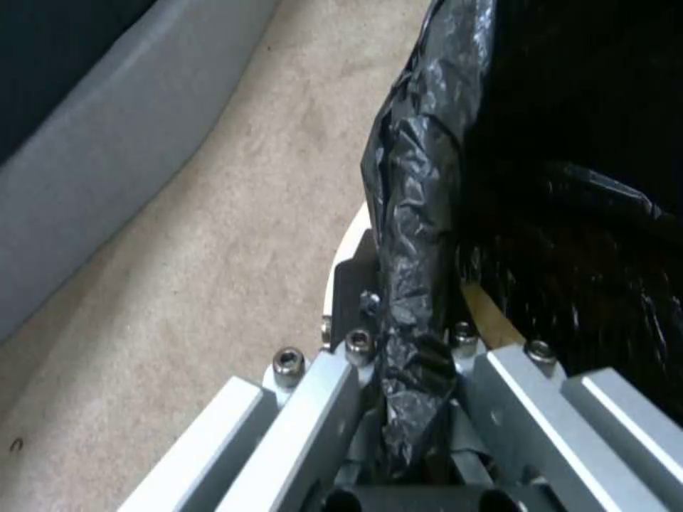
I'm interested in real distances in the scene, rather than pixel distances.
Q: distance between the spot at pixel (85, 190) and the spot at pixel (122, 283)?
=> 11.5 cm
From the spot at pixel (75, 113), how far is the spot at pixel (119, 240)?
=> 17.1 cm
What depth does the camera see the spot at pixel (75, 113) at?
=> 46.2 cm
